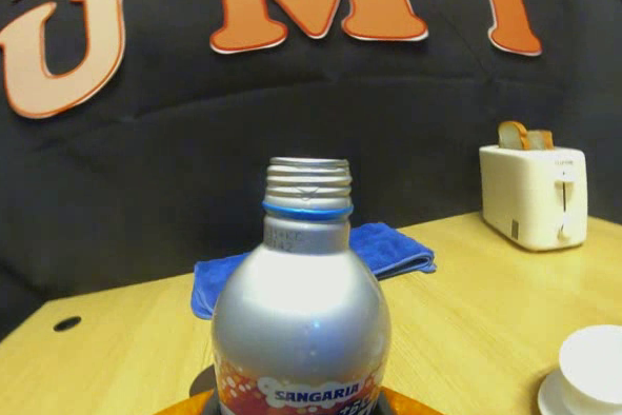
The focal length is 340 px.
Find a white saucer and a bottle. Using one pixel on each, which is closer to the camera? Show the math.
White saucer: pixel (548, 392), depth ~ 14.7 cm
Bottle: pixel (300, 308), depth ~ 8.7 cm
Depths: 8.7 < 14.7
Closer to the camera: bottle
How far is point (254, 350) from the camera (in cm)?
8.8
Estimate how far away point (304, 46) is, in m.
0.404
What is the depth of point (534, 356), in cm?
20.1
